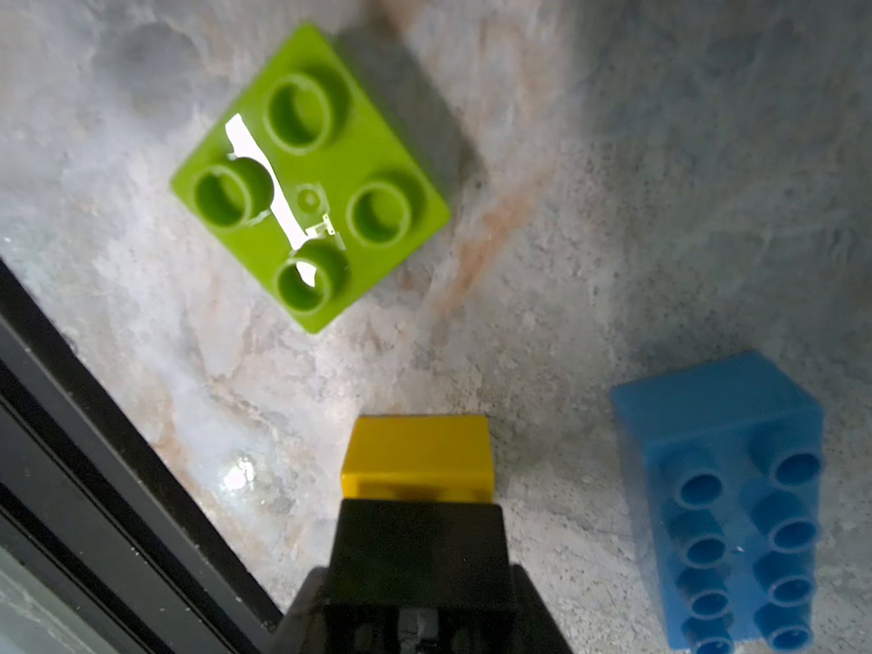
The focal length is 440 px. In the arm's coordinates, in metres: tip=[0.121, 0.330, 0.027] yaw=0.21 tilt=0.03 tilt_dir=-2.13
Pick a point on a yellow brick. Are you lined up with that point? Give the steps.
Yellow brick: at (415, 455)
Spot straight below the gripper: (412, 589)
Offset right in the image ≈ 0.000 m
Offset up in the image ≈ 0.025 m
Image right, in the arm's axes = (cos(yaw), sin(yaw)) = (cos(0.21), sin(0.21)) = (0.978, 0.208)
Image up, in the arm's axes = (-sin(yaw), cos(yaw)) = (-0.208, 0.978)
Move = offset right * image right + offset up * image up = 0.000 * (0.978, 0.208) + 0.025 * (-0.208, 0.978) = (-0.005, 0.024) m
Goal = tip + move = (0.121, 0.330) + (-0.005, 0.024) = (0.116, 0.354) m
Length of the move = sqrt((-0.005)^2 + 0.024^2) = 0.025 m
Lined up (within 0.02 m)? 0.025 >= 0.02, so no
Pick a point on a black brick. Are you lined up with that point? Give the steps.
Black brick: at (418, 548)
Spot straight below the gripper: (412, 589)
Offset right in the image ≈ 0.002 m
Offset up in the image ≈ 0.022 m
Image right, in the arm's axes = (cos(yaw), sin(yaw)) = (cos(0.21), sin(0.21)) = (0.978, 0.208)
Image up, in the arm's axes = (-sin(yaw), cos(yaw)) = (-0.208, 0.978)
Move = offset right * image right + offset up * image up = 0.002 * (0.978, 0.208) + 0.022 * (-0.208, 0.978) = (-0.003, 0.022) m
Goal = tip + move = (0.121, 0.330) + (-0.003, 0.022) = (0.118, 0.352) m
Length of the move = sqrt((-0.003)^2 + 0.022^2) = 0.022 m
Lined up (within 0.02 m)? 0.022 >= 0.02, so no
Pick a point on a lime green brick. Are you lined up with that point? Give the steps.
Lime green brick: at (310, 178)
Spot straight below the gripper: (412, 589)
Offset right in the image ≈ -0.015 m
Offset up in the image ≈ 0.078 m
Image right, in the arm's axes = (cos(yaw), sin(yaw)) = (cos(0.21), sin(0.21)) = (0.978, 0.208)
Image up, in the arm's axes = (-sin(yaw), cos(yaw)) = (-0.208, 0.978)
Move = offset right * image right + offset up * image up = -0.015 * (0.978, 0.208) + 0.078 * (-0.208, 0.978) = (-0.031, 0.073) m
Goal = tip + move = (0.121, 0.330) + (-0.031, 0.073) = (0.090, 0.403) m
Length of the move = sqrt((-0.031)^2 + 0.073^2) = 0.079 m
Lined up (within 0.02 m)? 0.079 >= 0.02, so no
